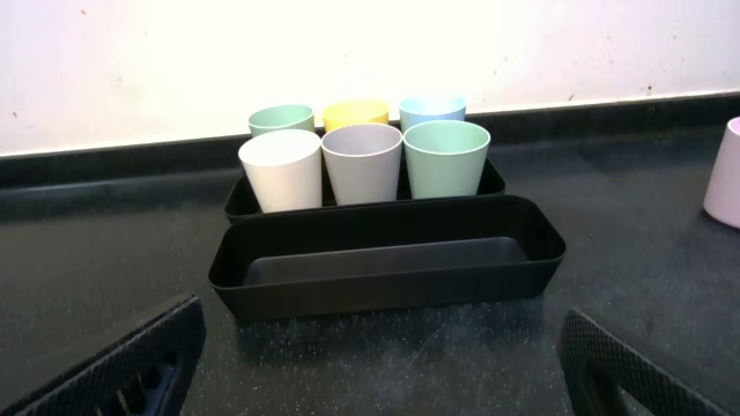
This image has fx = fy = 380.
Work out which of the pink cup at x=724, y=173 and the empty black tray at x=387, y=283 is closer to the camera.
The empty black tray
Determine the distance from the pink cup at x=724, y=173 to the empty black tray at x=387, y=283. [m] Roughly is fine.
0.33 m
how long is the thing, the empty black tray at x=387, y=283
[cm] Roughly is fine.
26 cm
